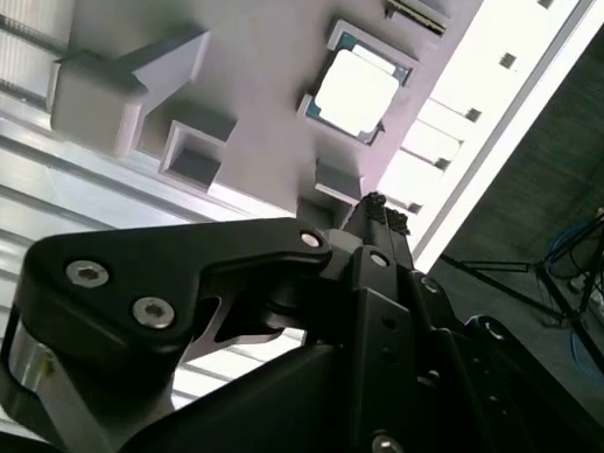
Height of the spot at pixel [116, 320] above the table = 0.267m
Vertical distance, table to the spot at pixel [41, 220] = 0.000m
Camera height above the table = 0.320m
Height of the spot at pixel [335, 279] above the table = 0.229m
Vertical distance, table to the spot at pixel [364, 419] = 0.277m
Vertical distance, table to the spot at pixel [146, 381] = 0.270m
